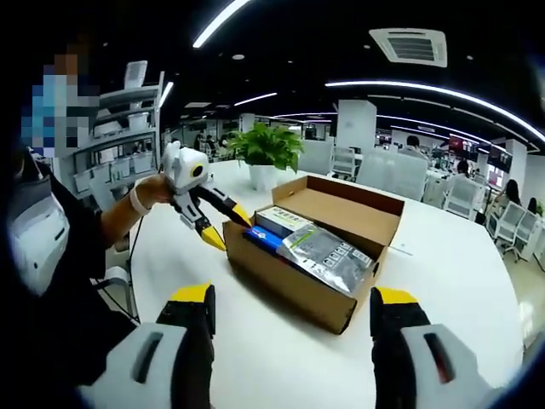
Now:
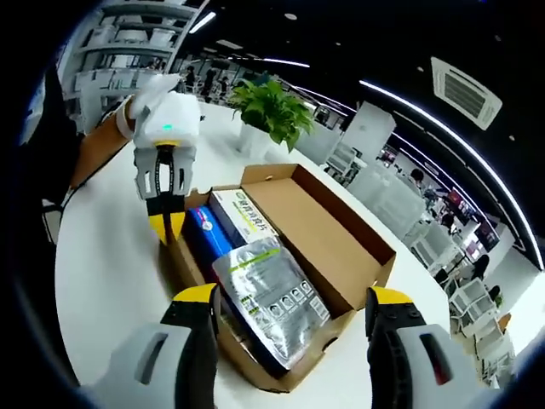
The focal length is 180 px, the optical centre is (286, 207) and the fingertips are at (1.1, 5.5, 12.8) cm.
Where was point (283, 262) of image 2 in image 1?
[323, 235]
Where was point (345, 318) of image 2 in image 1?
[382, 253]
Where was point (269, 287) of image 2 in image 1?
[319, 251]
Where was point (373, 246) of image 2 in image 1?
[387, 206]
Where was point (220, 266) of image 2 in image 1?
[281, 249]
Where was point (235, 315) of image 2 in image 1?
[302, 271]
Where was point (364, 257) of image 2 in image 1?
[384, 216]
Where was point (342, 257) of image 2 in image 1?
[365, 220]
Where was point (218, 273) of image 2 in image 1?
[282, 254]
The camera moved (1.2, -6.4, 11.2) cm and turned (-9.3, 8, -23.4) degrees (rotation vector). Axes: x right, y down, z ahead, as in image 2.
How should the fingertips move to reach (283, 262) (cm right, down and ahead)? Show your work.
Same point in image 1: (323, 235)
Lens distortion: small
Without the rotation = (323, 235) rotated by (9.3, -8, 23.4) degrees = (290, 213)
Disparity in y = 213 - 262 = -49 px
Pixels from centre = 213 - 207 = 6 px
Depth = (focal length * move down - pixels from centre * move ahead) / disparity = (180 * (-6.4) - 6 * 11.2) / (-49) = (-1152 - 67.2) / (-49) = -1219.2 / (-49) = 24.9 cm
Right of the camera ~ -0.4 cm
Down from the camera ~ 7.8 cm
Offset = (right, down, depth) - fingertips = (-0.4, 7.8, 24.9) - (1.1, 5.5, 12.8) = (-1.5, 2.3, 12.1) cm
Between the fingers? no
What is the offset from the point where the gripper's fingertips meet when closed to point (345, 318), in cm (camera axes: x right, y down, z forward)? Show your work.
Same point in image 1: (382, 253)
Lens distortion: too large to triangulate
Depth ~ 20.2 cm
Right of the camera ~ 8.0 cm
Down from the camera ~ 15.0 cm
Offset = (right, down, depth) - fingertips = (8.0, 15.0, 20.2) - (1.1, 5.5, 12.8) = (6.9, 9.5, 7.4) cm
Between the fingers? no
